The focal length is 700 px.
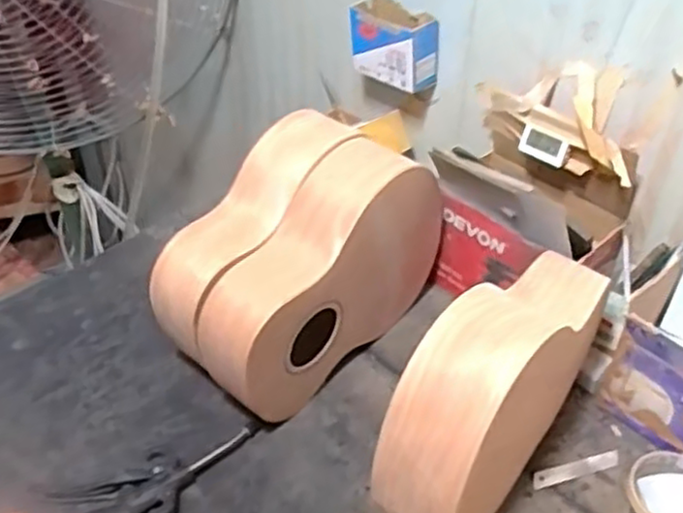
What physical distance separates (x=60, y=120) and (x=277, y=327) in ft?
2.486

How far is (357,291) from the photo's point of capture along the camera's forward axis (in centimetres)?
72.5

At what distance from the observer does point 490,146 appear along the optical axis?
2.895 feet

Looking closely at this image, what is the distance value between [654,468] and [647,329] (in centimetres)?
14.4

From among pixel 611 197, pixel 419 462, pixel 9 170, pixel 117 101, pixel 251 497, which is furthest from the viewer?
pixel 9 170

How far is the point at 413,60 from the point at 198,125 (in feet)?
2.037

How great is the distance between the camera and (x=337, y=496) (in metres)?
0.691

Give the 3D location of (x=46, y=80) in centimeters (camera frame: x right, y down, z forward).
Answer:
(-47.4, -28.4, 114.5)

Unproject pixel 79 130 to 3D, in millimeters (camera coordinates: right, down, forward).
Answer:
(-451, -219, 1230)

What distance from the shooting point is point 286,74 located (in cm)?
121.9

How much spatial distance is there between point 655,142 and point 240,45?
0.720 metres

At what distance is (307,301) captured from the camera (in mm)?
663

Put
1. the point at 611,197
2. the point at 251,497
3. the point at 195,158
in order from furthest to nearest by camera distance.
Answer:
the point at 195,158
the point at 611,197
the point at 251,497

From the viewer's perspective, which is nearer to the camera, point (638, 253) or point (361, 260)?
point (361, 260)

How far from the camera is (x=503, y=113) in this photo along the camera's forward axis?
0.803 m

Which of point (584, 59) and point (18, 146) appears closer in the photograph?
point (584, 59)

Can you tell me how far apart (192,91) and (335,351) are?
0.696 metres

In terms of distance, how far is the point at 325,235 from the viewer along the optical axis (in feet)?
2.209

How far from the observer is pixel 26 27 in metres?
1.058

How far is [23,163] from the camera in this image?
1839 millimetres

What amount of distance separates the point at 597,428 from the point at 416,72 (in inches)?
18.06

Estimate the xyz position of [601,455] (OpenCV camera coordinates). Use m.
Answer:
(0.265, 0.202, 0.717)

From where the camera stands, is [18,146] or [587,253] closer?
[587,253]
